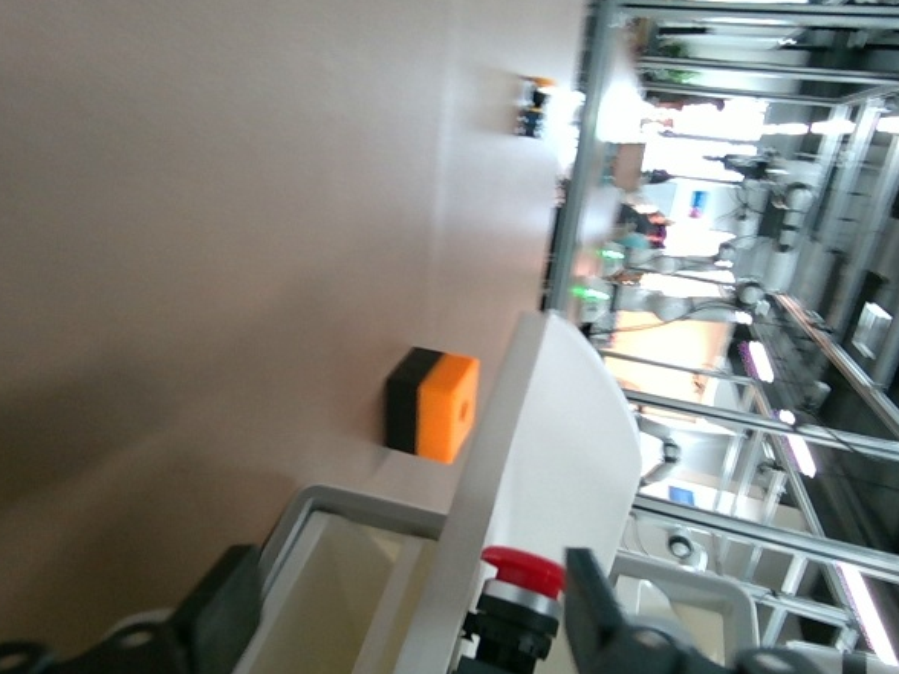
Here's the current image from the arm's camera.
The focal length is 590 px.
Measured from the fingertips, the button seen at column 522, row 580 is 4.8 centimeters away.
